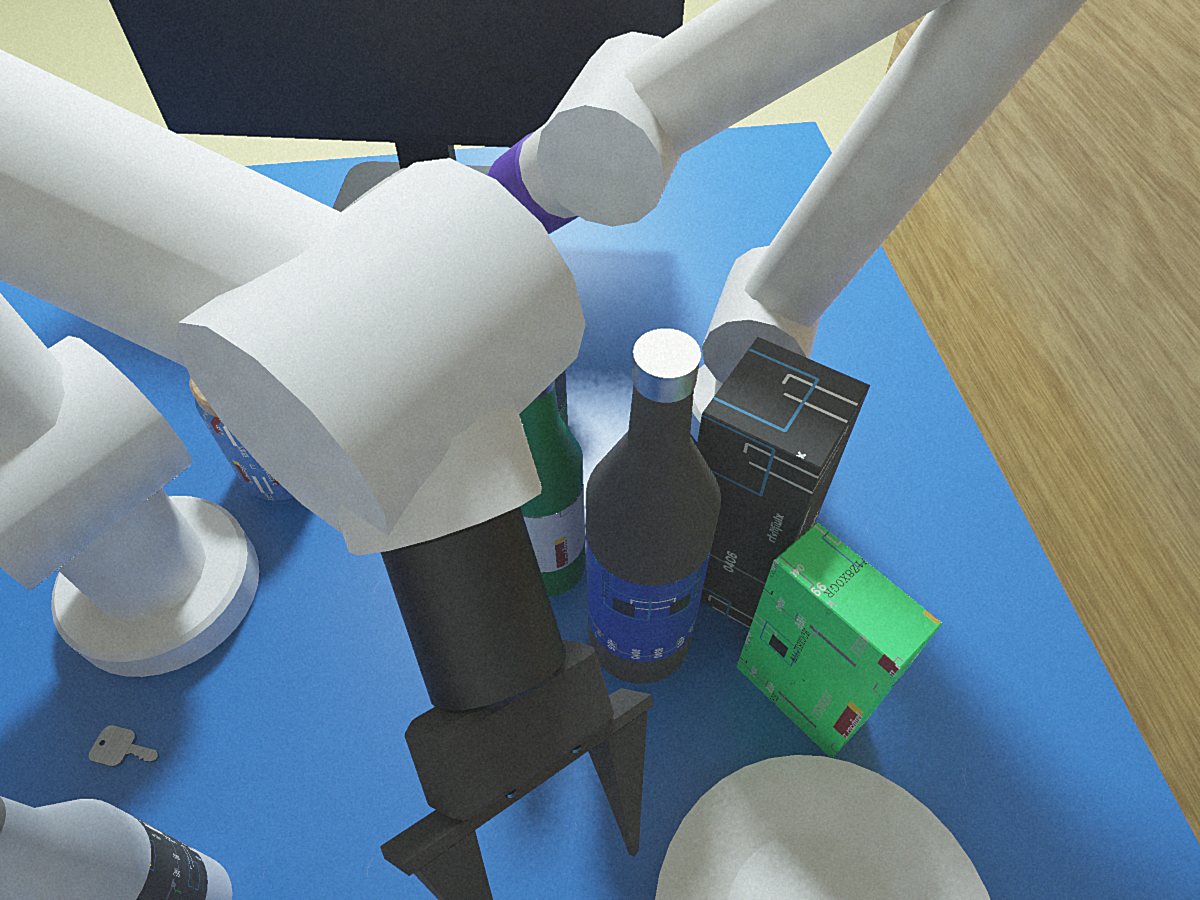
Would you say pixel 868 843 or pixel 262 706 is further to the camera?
pixel 262 706

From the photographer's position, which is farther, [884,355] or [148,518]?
[884,355]

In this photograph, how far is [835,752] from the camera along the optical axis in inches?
21.43

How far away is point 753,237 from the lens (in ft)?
2.898

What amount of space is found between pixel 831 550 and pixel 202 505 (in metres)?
0.470

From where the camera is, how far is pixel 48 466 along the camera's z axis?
0.449m

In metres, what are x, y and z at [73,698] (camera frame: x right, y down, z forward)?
(-0.372, 0.175, 0.579)

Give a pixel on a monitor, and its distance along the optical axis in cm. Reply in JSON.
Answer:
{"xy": [375, 68], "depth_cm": 76.6}

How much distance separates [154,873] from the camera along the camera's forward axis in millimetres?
415

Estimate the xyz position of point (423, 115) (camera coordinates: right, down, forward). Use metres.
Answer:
(-0.172, -0.327, 0.801)

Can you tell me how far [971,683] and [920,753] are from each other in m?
0.069

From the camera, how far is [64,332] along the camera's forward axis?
2.609 ft

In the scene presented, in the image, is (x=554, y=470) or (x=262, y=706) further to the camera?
(x=262, y=706)

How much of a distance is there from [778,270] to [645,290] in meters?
0.280

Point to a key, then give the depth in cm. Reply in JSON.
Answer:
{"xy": [119, 747], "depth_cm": 55.5}

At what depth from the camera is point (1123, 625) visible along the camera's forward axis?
0.688m

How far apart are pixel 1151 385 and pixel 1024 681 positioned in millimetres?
249

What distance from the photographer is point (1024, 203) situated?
0.756 metres

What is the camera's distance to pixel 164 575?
55.9 centimetres
